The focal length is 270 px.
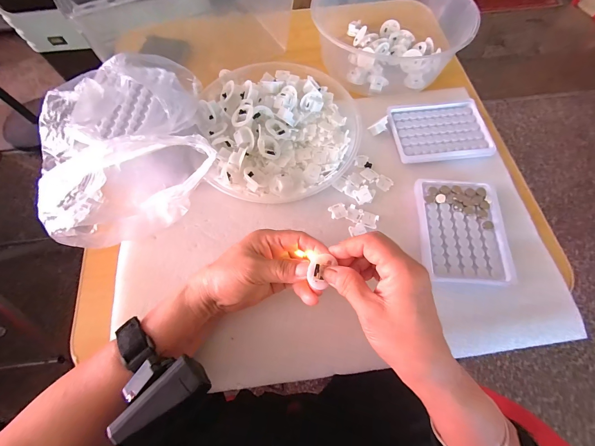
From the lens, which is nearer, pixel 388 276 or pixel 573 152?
pixel 388 276

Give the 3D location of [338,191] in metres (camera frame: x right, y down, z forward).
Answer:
(0.055, -0.041, 0.357)

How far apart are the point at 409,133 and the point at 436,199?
11.0cm

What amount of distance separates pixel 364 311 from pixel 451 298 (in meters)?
0.150

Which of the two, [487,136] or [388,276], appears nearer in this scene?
[388,276]

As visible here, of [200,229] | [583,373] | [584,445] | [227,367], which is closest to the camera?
[227,367]

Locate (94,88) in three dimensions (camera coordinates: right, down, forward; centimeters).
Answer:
(-20.0, -13.3, 26.6)

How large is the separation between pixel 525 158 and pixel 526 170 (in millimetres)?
70

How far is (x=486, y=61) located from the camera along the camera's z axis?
4.960 feet

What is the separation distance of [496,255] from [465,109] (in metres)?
0.227

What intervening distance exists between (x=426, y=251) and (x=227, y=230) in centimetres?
24.2

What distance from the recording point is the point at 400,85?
0.437m

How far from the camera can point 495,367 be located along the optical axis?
0.915 metres

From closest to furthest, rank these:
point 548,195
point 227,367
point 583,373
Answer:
point 227,367, point 583,373, point 548,195

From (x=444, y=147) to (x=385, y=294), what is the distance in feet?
0.877

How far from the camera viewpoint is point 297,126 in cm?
37.3

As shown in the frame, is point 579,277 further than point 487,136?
Yes

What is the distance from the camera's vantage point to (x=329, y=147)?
0.364m

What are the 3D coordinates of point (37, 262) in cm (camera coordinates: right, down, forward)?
(-96.0, 14.4, 99.4)

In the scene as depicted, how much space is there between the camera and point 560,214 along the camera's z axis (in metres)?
1.156

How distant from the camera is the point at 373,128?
384 millimetres

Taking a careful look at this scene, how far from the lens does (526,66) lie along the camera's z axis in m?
1.547

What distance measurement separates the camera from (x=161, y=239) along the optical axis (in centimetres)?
33.7
